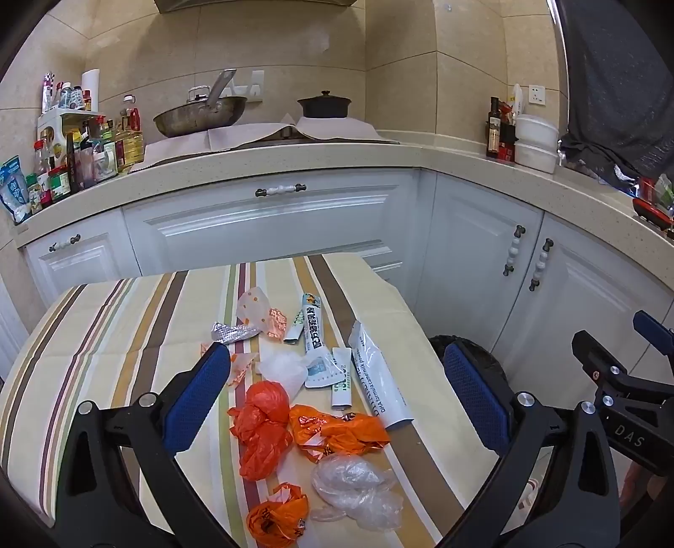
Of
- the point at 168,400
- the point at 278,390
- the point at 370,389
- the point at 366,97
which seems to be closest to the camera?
the point at 168,400

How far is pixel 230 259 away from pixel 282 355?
1.382 ft

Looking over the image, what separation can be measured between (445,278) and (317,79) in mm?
975

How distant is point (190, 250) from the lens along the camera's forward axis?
0.548 metres

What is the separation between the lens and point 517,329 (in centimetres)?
49.7

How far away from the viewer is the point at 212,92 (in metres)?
0.455

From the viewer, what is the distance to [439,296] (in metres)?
0.758

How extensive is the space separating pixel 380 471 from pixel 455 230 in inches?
24.56

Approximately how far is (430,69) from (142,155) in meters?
1.010

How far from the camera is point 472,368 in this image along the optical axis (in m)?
0.084

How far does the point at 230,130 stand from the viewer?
0.563 metres

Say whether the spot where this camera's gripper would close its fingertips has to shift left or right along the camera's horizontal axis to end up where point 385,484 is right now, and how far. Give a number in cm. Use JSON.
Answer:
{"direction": "right", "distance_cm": 3.7}

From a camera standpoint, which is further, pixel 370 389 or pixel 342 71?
pixel 342 71

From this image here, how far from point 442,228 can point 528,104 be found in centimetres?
74.3

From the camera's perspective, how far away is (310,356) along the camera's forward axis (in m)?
0.266

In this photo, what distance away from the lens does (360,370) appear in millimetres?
262

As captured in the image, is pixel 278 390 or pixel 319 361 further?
pixel 319 361

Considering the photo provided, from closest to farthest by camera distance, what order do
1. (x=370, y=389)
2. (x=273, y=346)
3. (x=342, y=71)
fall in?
(x=370, y=389), (x=273, y=346), (x=342, y=71)

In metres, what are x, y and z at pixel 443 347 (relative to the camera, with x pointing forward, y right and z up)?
(0.620, 0.276, -0.197)

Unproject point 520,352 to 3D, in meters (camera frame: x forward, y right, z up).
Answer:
(0.492, 0.437, -0.191)

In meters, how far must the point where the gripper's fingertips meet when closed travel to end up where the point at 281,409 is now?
0.120

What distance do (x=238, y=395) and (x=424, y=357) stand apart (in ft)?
0.723

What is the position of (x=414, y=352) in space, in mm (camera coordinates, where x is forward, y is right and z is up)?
(303, 95, -99)

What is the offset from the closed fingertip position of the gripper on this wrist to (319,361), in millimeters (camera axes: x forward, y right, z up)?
(139, -20, -61)

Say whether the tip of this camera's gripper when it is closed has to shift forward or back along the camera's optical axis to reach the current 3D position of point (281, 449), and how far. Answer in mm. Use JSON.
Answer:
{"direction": "forward", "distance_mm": 41}

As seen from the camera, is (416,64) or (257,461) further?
(416,64)

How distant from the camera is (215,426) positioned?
0.208 meters
